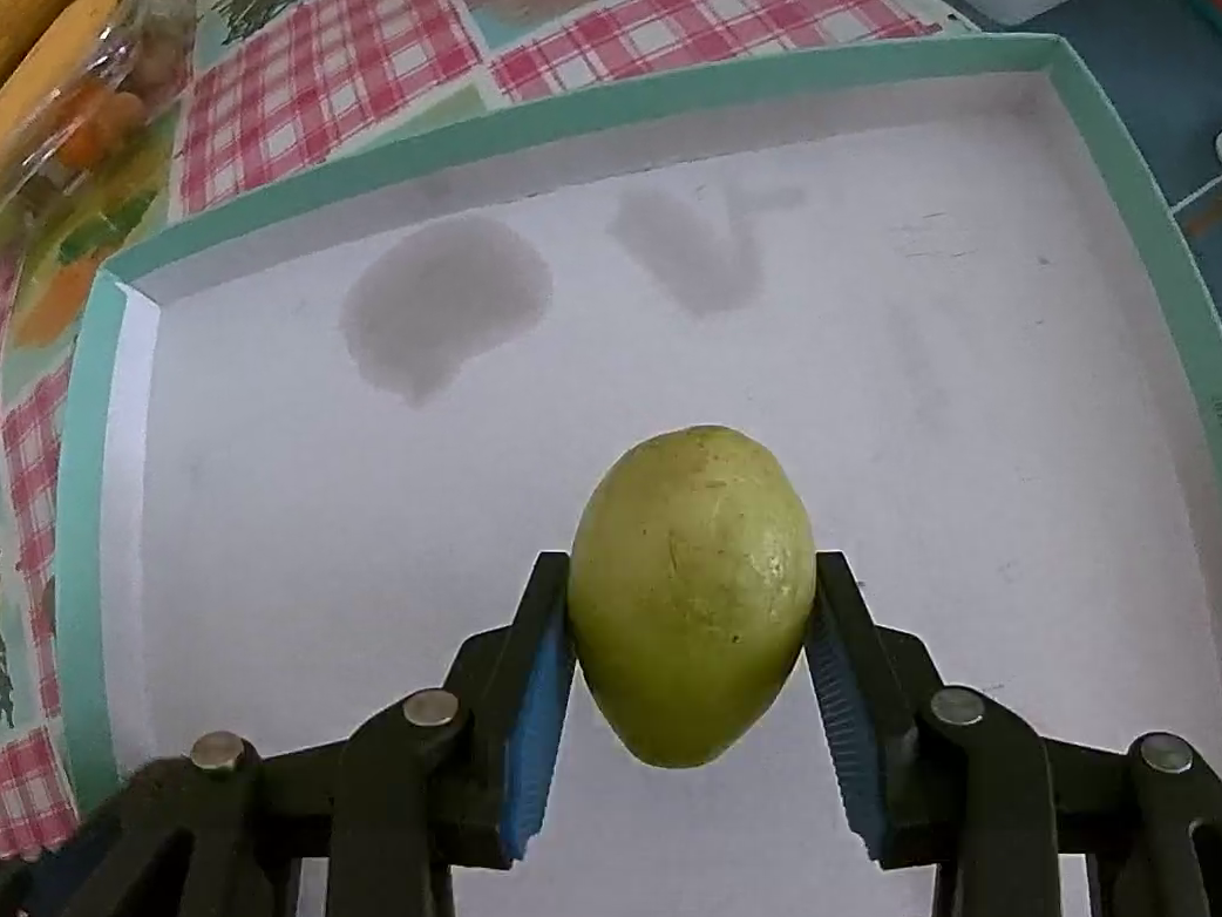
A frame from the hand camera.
Is the green fruit at <690, 564>'s width bigger than 1.5cm? yes
Quick one: depth of the shallow tray at <358, 389>? Reply in plain English. Roughly 17.6cm.
What's the depth of the green fruit at <690, 564> in this frame? Reply in plain English. It's 9.5cm away.
